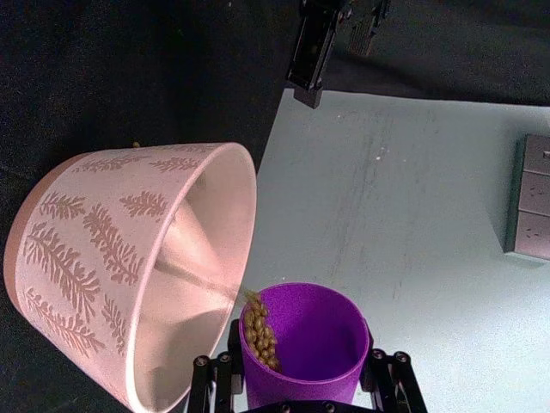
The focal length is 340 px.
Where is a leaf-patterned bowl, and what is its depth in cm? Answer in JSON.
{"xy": [77, 249], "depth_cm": 12.7}
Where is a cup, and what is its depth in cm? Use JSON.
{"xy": [305, 348], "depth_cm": 16.7}
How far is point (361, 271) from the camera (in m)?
0.734
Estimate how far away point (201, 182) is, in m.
0.206
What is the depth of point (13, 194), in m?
0.144
